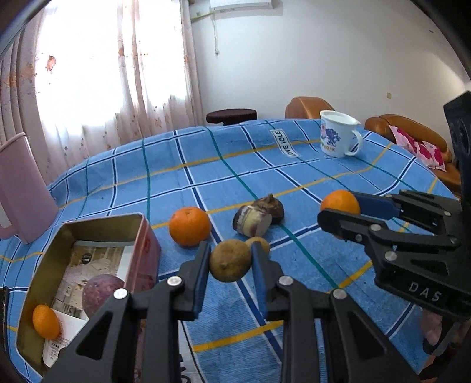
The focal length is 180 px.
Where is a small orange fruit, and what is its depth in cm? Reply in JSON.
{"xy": [190, 224], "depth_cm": 18.4}
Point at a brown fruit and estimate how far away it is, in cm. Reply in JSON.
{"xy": [231, 258], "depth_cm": 10.2}
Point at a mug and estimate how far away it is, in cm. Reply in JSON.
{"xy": [337, 132], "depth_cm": 32.9}
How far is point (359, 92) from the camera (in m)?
1.68
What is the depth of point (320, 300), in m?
0.07
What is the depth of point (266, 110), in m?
2.20
